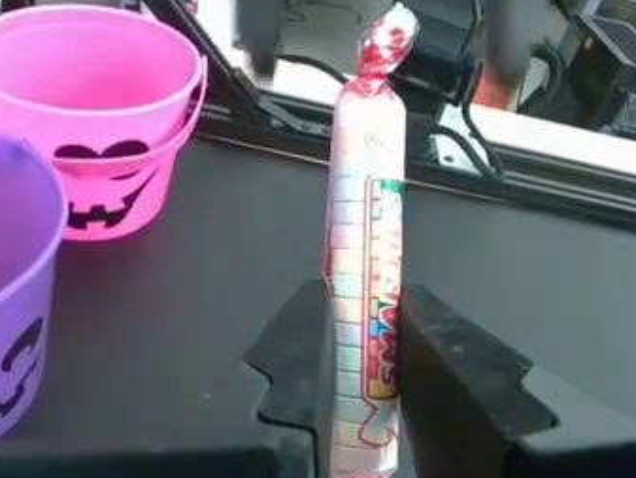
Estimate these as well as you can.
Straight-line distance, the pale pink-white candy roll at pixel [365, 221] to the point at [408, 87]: 0.449 metres.
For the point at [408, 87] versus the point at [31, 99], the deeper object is the point at [408, 87].
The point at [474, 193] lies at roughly 0.562 metres from the camera.
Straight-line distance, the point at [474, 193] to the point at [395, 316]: 0.484 metres.
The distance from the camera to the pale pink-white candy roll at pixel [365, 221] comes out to 0.100 metres.
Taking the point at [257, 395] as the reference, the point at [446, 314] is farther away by 0.024 metres.
